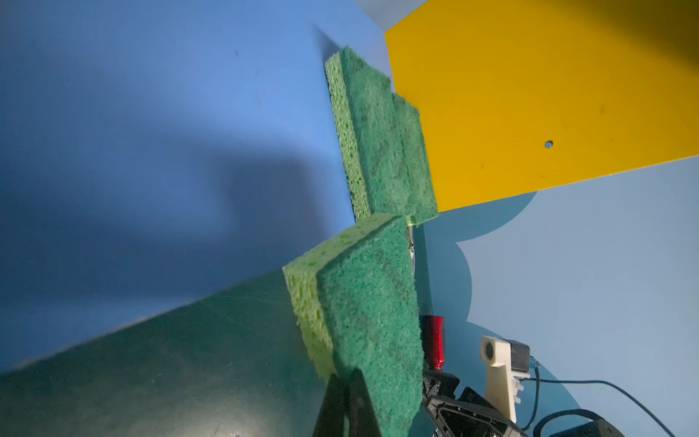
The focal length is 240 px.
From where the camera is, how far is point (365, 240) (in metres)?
0.102

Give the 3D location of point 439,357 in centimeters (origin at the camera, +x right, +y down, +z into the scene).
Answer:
(23.1, 26.3, 59.5)

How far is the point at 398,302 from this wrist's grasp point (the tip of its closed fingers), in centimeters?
4.6

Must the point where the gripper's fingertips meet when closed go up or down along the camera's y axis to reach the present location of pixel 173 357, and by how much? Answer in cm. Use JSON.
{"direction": "down", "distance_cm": 3.8}

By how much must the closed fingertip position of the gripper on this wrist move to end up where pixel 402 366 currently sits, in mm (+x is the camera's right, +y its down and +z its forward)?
(30, 8, 30)

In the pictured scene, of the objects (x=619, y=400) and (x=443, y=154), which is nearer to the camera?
(x=443, y=154)

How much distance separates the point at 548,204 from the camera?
59.4 centimetres

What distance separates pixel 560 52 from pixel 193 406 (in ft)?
1.372

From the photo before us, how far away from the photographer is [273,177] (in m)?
0.125

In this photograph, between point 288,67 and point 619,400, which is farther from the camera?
point 619,400

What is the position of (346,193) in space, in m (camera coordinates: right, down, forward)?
(0.002, -0.032, 0.179)

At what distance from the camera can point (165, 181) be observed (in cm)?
8.7

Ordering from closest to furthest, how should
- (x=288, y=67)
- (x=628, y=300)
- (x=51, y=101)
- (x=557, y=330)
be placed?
(x=51, y=101) → (x=288, y=67) → (x=628, y=300) → (x=557, y=330)

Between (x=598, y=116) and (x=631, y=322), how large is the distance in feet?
1.874

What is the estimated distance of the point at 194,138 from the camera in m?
0.096

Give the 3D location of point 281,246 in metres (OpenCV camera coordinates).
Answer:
(-0.032, 0.003, 0.124)

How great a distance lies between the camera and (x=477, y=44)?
235mm

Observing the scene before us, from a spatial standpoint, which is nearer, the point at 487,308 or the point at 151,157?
the point at 151,157

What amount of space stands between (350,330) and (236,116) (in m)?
0.100

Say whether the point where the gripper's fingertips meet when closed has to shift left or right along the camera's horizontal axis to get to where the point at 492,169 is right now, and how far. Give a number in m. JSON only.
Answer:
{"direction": "right", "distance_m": 0.151}

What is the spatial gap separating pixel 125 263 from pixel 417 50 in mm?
311

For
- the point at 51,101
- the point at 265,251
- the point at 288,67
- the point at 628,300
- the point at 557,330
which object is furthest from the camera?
the point at 557,330

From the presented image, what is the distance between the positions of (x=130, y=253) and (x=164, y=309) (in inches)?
0.78

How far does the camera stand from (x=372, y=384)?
0.100 meters

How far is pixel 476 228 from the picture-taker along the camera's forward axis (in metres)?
0.687

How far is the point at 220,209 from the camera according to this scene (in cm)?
10.1

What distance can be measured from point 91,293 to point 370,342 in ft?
0.301
